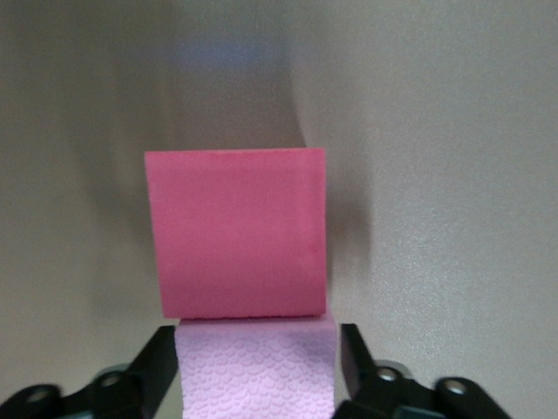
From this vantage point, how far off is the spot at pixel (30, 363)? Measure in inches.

8.4 inches

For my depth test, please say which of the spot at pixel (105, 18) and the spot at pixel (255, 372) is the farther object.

The spot at pixel (105, 18)

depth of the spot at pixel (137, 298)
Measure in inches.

7.6 inches

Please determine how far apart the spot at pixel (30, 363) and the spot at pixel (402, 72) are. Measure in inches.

10.8 inches

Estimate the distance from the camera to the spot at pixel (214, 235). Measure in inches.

4.5 inches

